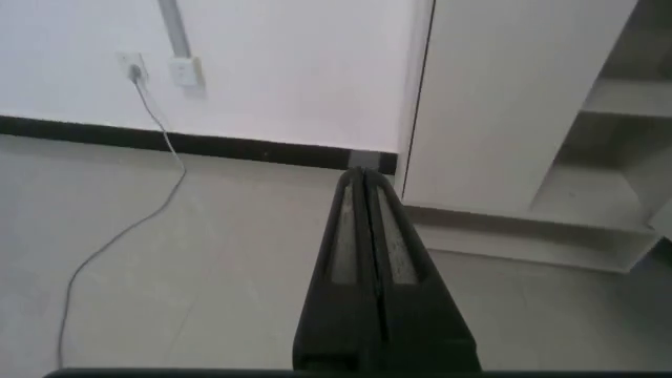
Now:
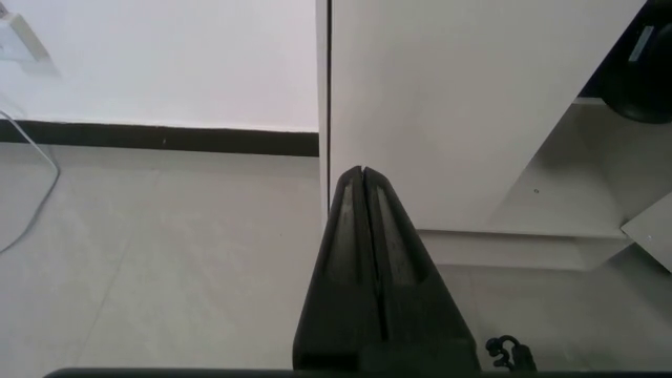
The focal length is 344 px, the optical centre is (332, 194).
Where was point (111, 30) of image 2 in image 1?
[254, 68]
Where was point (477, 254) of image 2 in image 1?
[523, 250]
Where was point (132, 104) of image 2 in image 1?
[251, 123]
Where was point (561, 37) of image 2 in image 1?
[575, 56]
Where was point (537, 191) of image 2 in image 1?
[572, 194]
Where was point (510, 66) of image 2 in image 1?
[544, 75]
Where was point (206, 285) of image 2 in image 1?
[299, 255]
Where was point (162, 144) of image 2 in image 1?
[265, 156]
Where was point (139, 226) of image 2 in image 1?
[247, 211]
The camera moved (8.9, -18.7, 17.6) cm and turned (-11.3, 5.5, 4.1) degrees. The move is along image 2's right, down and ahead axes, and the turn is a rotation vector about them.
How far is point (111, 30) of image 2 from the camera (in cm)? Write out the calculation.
Match in image 1: (254, 68)
Lens distortion: small
Without the rotation = (254, 68) rotated by (11.3, -5.5, -4.1) degrees = (196, -13)
Parallax in x = 196 − 111 = 85 px
Pixels from centre = 196 − 332 = -136 px
Depth = (focal length × move right − pixels from centre × move ahead) / parallax = (344 × 8.9 − (-136) × 17.6) / 85 = (3061.6 − (-2393.6)) / 85 = 5455.2 / 85 = 64.2 cm
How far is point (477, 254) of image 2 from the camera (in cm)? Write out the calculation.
Match in image 1: (523, 250)
Lens distortion: small
Without the rotation = (523, 250) rotated by (11.3, -5.5, -4.1) degrees = (481, 169)
Parallax in y = 169 − 254 = -85 px
Pixels from centre = 169 − 194 = -25 px
Depth = (focal length × move down − pixels from centre × move ahead) / parallax = (344 × (-18.7) − (-25) × 17.6) / (-85) = (-6432.8 − (-440)) / (-85) = -5992.8 / (-85) = 70.5 cm
